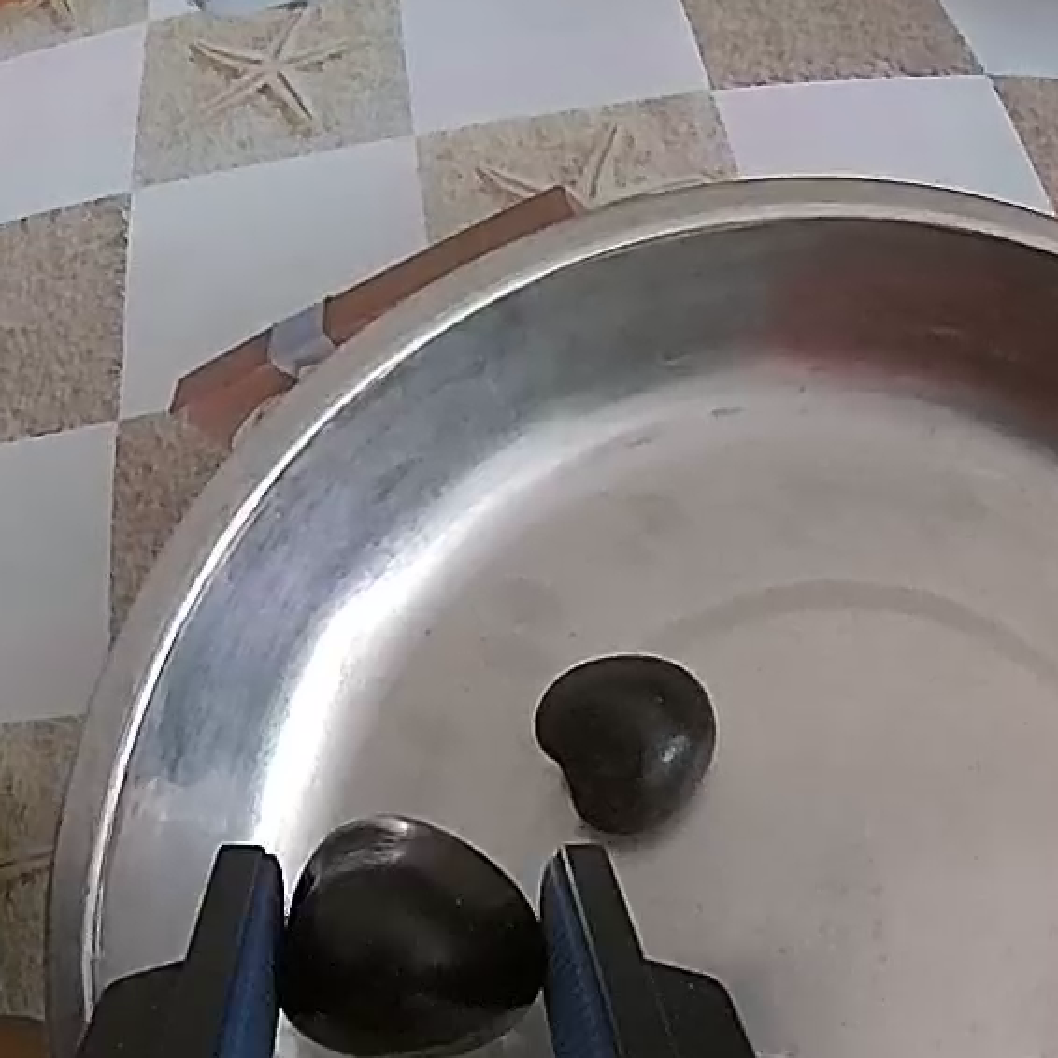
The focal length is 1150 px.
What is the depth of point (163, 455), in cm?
22.2
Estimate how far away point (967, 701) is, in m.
0.174
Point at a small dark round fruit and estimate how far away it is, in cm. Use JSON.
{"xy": [408, 950], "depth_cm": 11.2}
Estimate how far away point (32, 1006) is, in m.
0.186
